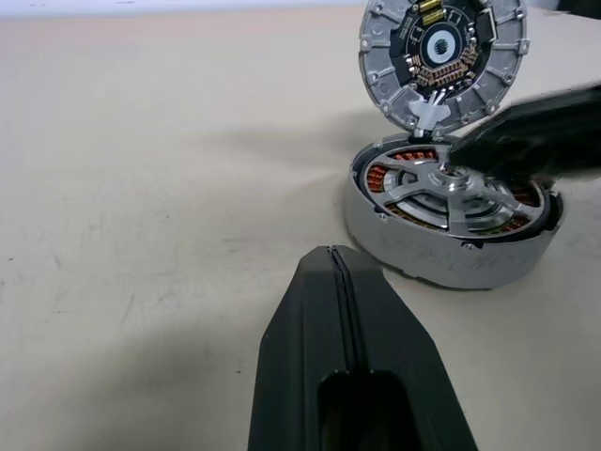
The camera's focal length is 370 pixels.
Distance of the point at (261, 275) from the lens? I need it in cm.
About 15.4 cm

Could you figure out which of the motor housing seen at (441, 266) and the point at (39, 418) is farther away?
The motor housing seen at (441, 266)

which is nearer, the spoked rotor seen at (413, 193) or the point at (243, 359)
The point at (243, 359)

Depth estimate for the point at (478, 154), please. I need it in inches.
About 5.8 in

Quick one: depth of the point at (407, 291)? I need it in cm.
About 15.1 cm

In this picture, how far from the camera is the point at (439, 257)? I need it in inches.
About 5.6 in

